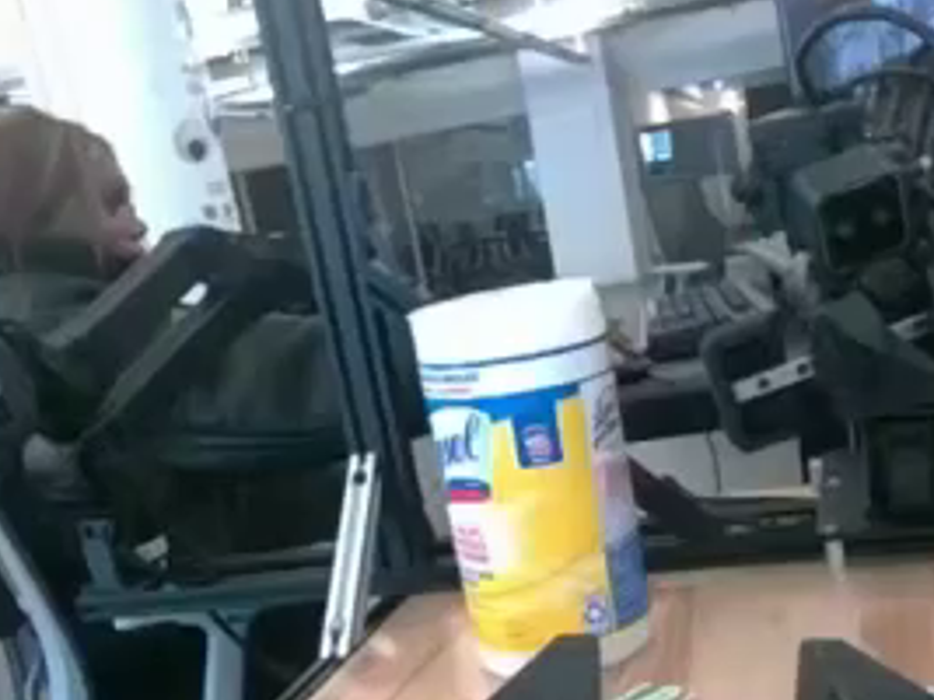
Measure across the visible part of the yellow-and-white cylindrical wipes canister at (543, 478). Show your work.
Actual span ≈ 9.4 cm
Edges: (448, 497), (626, 462)
Apparent span = √((626 − 448)² + (497 − 462)²) = 181 px
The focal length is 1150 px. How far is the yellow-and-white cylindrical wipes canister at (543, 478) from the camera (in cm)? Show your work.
Distance from the camera = focal length × actual span ÷ apparent span = 1150 × 9.4 ÷ 181 = 59.7 cm
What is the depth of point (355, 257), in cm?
70.4
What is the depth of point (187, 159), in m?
3.633
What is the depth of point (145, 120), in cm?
356.4
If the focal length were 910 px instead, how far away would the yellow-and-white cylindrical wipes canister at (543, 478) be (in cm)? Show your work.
Distance from the camera = focal length × actual span ÷ apparent span = 910 × 9.4 ÷ 181 = 47.3 cm
